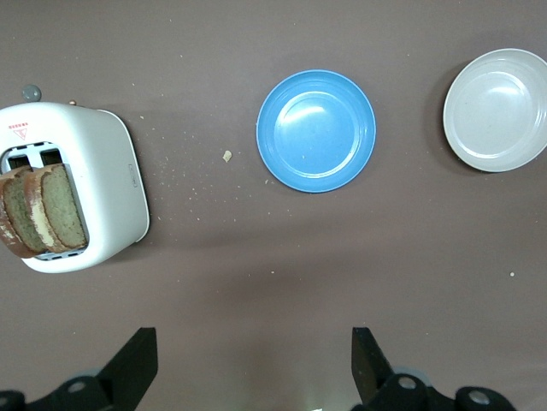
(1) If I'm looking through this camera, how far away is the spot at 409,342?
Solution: about 64.6 cm
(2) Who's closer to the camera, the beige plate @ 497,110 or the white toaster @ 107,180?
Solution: the white toaster
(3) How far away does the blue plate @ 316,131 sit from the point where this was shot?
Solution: about 56.4 cm
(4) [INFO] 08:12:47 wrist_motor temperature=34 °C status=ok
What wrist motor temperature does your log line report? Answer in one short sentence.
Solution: The log reports a wrist motor temperature of 34 °C.
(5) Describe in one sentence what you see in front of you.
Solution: A white toaster holding two slices of bread sits on a brownish-grey surface with scattered crumbs, alongside a blue plate and a white plate, with two black gripper fingers at the bottom edge.
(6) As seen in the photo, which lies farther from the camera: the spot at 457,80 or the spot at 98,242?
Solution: the spot at 457,80
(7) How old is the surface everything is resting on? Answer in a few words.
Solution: Can't tell from the photo.
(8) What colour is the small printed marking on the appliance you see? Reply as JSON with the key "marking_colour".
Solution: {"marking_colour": "red"}
